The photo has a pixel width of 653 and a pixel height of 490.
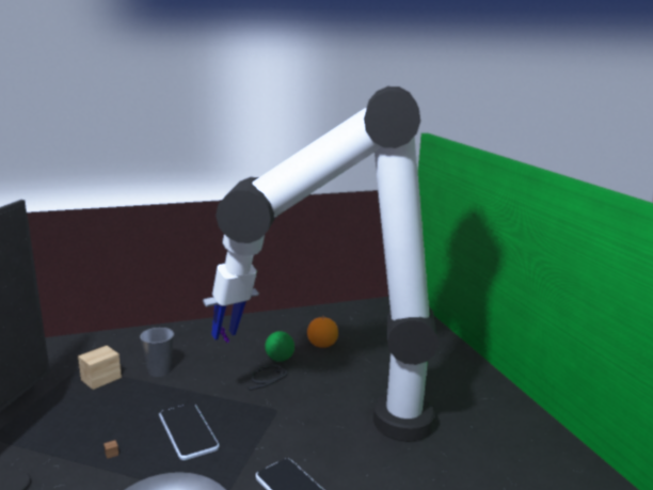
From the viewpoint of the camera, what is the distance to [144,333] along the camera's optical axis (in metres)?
1.252

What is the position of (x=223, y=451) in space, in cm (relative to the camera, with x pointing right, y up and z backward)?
(-18.2, -36.4, -103.4)

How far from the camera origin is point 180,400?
1170 millimetres

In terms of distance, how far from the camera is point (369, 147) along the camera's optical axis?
928mm

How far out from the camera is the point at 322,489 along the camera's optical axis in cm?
94.7

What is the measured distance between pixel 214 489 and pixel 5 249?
1.681ft

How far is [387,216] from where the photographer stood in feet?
3.208

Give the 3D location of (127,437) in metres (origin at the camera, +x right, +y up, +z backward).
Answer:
(-0.362, -0.350, -1.057)

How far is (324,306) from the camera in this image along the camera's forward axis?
1609 millimetres

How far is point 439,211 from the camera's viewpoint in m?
1.518

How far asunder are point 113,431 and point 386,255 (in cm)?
59.5

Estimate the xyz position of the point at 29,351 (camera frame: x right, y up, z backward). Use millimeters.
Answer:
(-522, -188, -1015)

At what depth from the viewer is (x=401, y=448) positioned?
3.492 ft

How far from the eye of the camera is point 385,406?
1.126 meters
